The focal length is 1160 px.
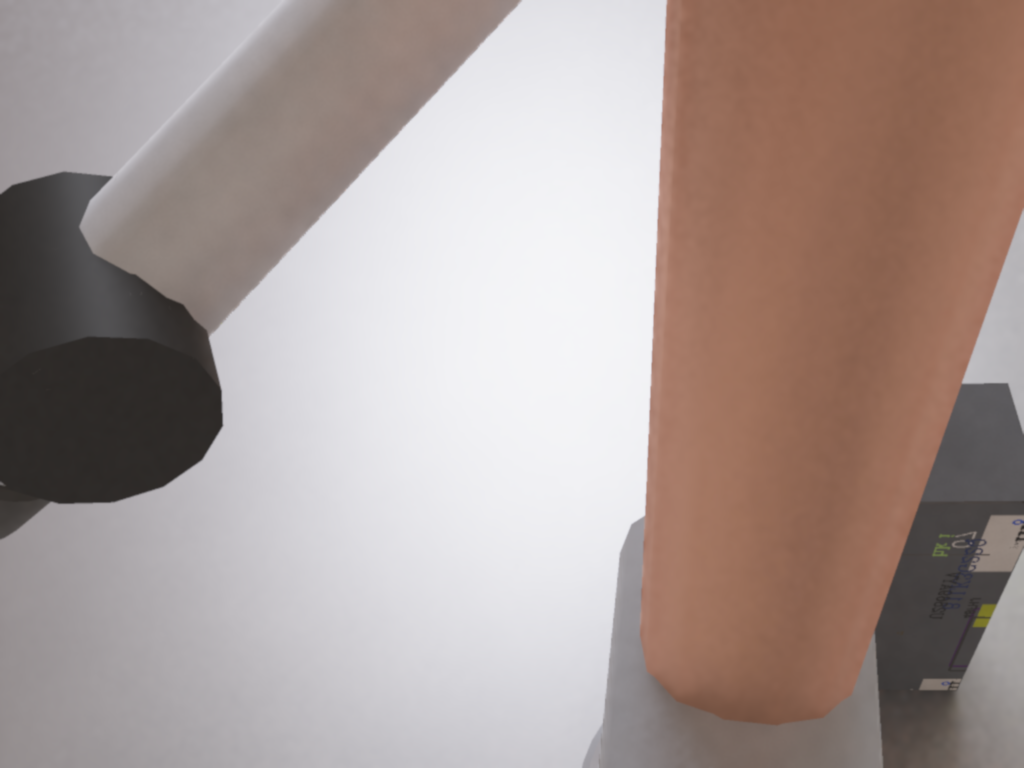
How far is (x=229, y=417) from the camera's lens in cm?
75.7

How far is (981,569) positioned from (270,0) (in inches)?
33.30

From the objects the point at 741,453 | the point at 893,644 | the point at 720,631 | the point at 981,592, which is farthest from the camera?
the point at 893,644

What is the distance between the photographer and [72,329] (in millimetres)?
296

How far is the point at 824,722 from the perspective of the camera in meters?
0.391

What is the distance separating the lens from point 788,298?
0.238 metres

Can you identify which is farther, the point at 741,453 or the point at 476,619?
the point at 476,619

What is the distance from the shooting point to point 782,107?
0.207 metres

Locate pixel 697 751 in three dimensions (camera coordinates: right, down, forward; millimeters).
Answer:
(61, 121, 384)

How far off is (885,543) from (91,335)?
0.216 m

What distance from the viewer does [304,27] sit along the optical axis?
12.87 inches

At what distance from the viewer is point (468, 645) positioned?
0.636 meters

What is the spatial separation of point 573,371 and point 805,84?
1.838 feet

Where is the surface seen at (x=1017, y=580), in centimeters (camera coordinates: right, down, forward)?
(27.6, 10.7, 63.6)

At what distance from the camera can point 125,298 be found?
0.309 meters

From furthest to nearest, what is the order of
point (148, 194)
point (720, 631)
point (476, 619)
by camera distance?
1. point (476, 619)
2. point (720, 631)
3. point (148, 194)

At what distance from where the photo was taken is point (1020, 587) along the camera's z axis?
63.3cm

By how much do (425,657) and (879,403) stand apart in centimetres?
42.0

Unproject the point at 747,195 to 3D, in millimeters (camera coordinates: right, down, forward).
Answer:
(46, -37, 226)

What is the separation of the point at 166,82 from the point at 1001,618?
0.788 meters

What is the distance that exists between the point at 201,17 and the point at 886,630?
2.748 feet

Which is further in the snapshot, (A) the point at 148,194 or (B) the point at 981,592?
(B) the point at 981,592

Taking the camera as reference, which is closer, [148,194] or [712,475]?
[712,475]
